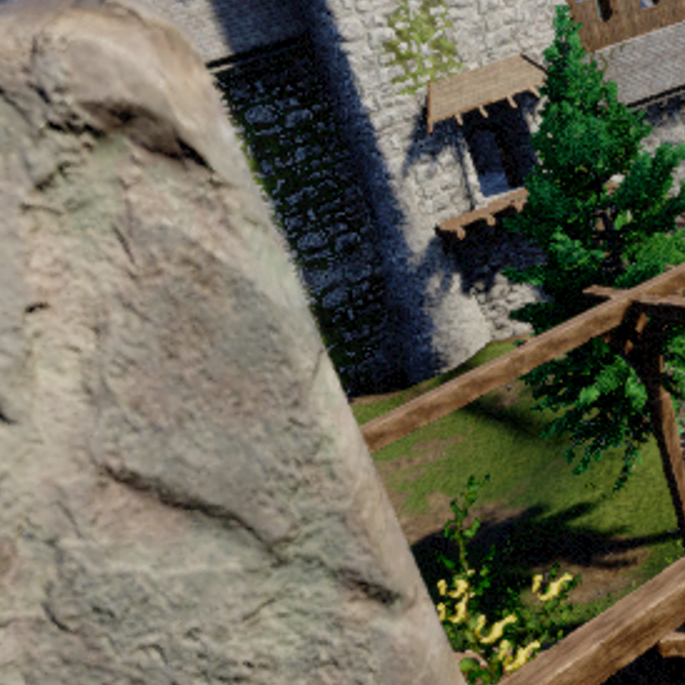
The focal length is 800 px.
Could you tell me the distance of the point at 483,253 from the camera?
108 feet

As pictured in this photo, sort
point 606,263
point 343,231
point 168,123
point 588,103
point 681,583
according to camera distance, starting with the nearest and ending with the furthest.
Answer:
1. point 168,123
2. point 681,583
3. point 588,103
4. point 606,263
5. point 343,231

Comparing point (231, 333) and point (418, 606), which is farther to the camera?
point (418, 606)

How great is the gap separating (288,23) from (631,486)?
21533 mm

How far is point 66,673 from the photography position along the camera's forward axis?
0.66 metres

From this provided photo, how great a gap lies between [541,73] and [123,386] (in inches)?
1320

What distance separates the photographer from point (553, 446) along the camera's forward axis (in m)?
23.8

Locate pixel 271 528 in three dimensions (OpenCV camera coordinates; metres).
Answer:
(-0.05, 0.16, 0.69)

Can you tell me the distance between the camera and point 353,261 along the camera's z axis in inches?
1340

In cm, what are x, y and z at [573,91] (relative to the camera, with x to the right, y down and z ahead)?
(433, -465, 1456)

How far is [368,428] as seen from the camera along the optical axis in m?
11.0

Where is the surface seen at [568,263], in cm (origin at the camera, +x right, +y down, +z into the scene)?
(448, -154, 1528)

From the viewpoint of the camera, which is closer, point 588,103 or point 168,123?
point 168,123

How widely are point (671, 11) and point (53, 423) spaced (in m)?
40.4

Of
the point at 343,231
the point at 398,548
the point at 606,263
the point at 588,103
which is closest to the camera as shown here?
the point at 398,548

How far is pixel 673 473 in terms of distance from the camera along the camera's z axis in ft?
42.0

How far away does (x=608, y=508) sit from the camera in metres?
19.1

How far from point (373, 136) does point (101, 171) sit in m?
30.9

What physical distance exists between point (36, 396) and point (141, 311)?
0.09 metres

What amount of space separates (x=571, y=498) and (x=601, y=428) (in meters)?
4.74

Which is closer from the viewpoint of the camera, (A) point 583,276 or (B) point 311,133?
(A) point 583,276

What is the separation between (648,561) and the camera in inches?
652

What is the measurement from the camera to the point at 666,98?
35333 mm
